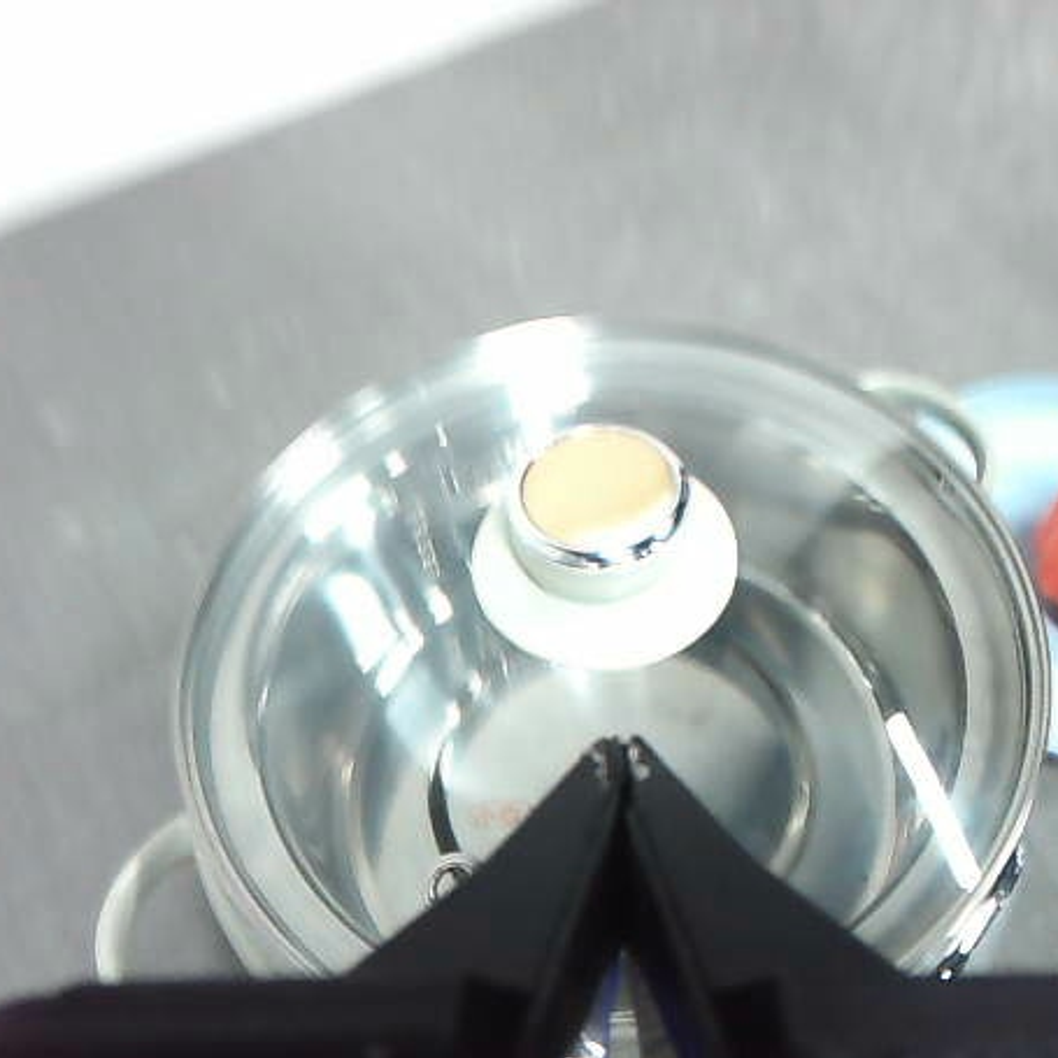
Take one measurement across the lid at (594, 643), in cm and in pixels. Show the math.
Real size ≈ 24.1 cm
Opposite edges: (190, 648), (1041, 638)
Size in the image = √((1041 − 190)² + (648 − 638)²) = 851 px
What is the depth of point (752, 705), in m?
0.401
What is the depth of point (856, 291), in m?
0.593
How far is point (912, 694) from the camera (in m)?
0.330
